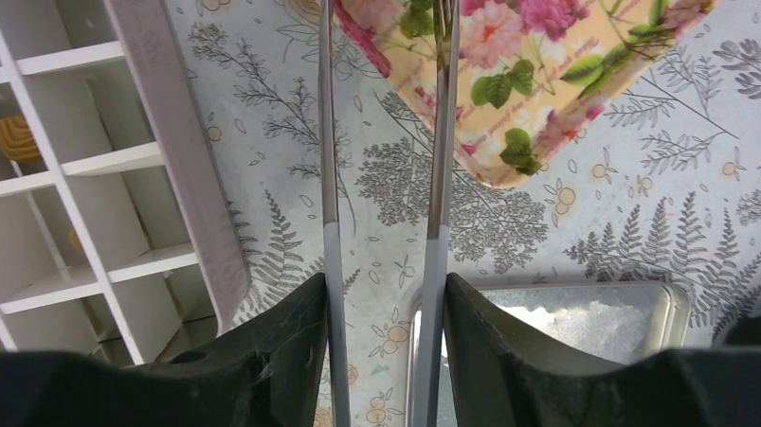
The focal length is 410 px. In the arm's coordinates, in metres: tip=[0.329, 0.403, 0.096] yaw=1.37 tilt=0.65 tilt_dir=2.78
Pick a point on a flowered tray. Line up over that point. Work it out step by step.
Flowered tray: pixel (555, 54)
Going straight down, the gripper lands at: (368, 228)
Error right in the picture ≈ 0.102 m
Error up in the picture ≈ 0.094 m
Picture right, in the arm's axes = (cos(yaw), sin(yaw)) = (cos(1.37), sin(1.37)) = (0.199, 0.980)
Picture up, in the arm's axes = (-sin(yaw), cos(yaw)) = (-0.980, 0.199)
Move = error right * picture right + error up * picture up = 0.102 * (0.199, 0.980) + 0.094 * (-0.980, 0.199) = (-0.072, 0.119) m
Goal = tip + move = (0.329, 0.403) + (-0.072, 0.119) = (0.257, 0.522) m
Length of the move = sqrt((-0.072)^2 + 0.119^2) = 0.139 m
Already lined up (within 0.02 m)? 0.139 >= 0.02, so no
